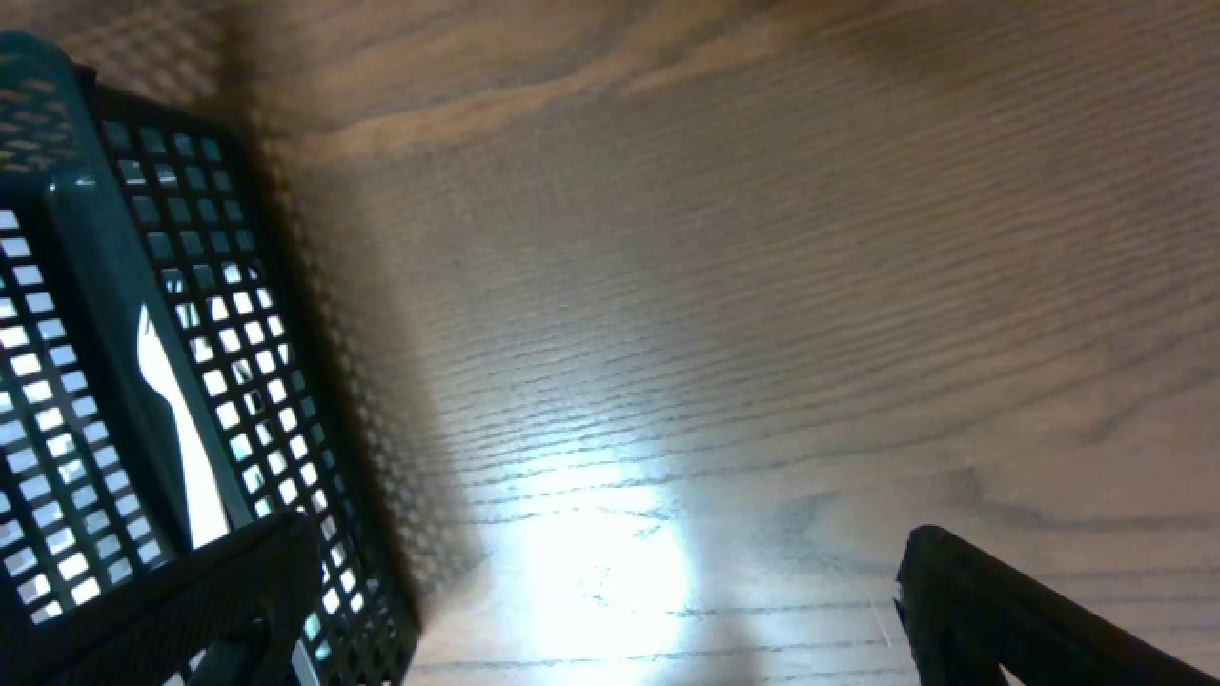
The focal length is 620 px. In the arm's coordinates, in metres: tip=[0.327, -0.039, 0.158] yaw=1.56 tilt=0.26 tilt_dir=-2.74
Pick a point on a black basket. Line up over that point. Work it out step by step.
Black basket: at (142, 260)
Spot straight below the gripper: (650, 346)
Gap right in the image: about -0.154 m
Gap up in the image: about 0.040 m
Image right, in the arm's axes = (cos(yaw), sin(yaw)) = (cos(1.56), sin(1.56)) = (0.011, 1.000)
Image up, in the arm's axes = (-sin(yaw), cos(yaw)) = (-1.000, 0.011)
Move = gap right * image right + gap up * image up = -0.154 * (0.011, 1.000) + 0.040 * (-1.000, 0.011) = (-0.042, -0.154) m
Target = tip + move = (0.327, -0.039) + (-0.042, -0.154) = (0.285, -0.193) m
Length of the move = sqrt((-0.042)^2 + (-0.154)^2) = 0.160 m
Lined up before the move (within 0.02 m)? 0.160 >= 0.02, so no
